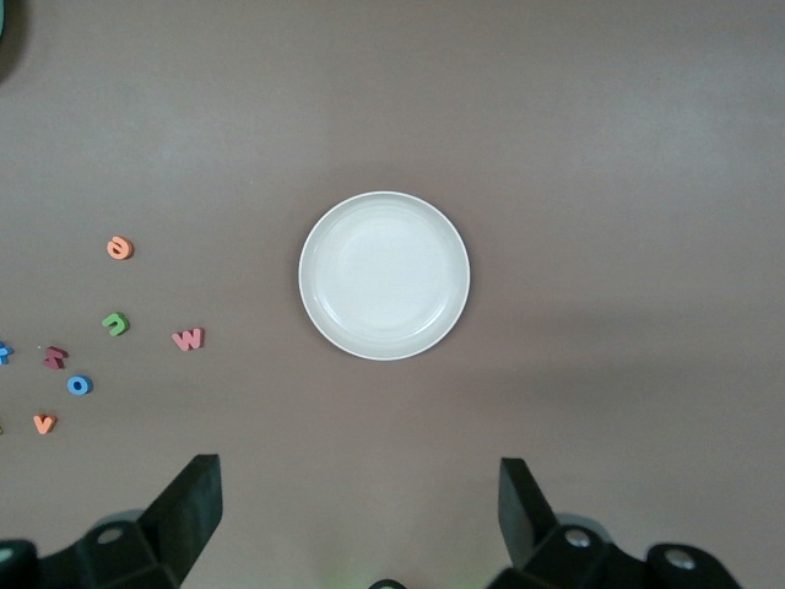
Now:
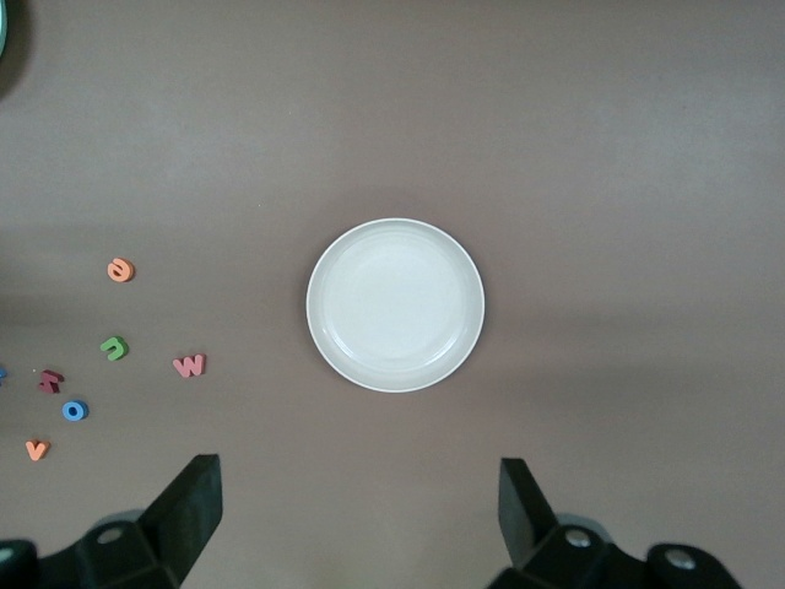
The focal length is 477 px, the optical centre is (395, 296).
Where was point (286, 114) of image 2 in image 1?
[275, 94]
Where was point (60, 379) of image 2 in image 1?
[65, 355]
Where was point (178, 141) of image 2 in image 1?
[172, 122]
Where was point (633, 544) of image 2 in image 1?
[619, 504]
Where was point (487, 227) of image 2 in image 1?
[471, 199]
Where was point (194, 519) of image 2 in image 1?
on the gripper
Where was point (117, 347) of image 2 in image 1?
[118, 323]
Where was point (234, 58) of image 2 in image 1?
[224, 40]
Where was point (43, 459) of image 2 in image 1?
[50, 433]
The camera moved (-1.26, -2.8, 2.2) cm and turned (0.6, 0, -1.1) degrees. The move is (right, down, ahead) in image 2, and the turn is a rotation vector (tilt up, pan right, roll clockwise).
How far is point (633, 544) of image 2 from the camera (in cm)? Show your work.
Same point in image 1: (619, 504)
Lens distortion: small
Without the rotation = (619, 504) rotated by (-0.6, 0, 1.1) degrees = (616, 514)
Parallax in y = 514 - 544 = -30 px
Pixels from centre = 514 - 296 = 218 px
Depth = (focal length * move down - pixels from centre * move ahead) / parallax = (477 * (-2.8) - 218 * 2.2) / (-30) = (-1335.6 - 479.6) / (-30) = -1815.2 / (-30) = 60.5 cm
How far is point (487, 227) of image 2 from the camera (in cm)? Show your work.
Same point in image 1: (471, 199)
Lens distortion: small
Without the rotation = (471, 199) rotated by (-0.6, 0, 1.1) degrees = (473, 206)
Parallax in y = 206 - 227 = -21 px
Pixels from centre = 206 - 296 = -90 px
Depth = (focal length * move down - pixels from centre * move ahead) / parallax = (477 * (-2.8) - (-90) * 2.2) / (-21) = (-1335.6 - (-198)) / (-21) = -1137.6 / (-21) = 54.2 cm
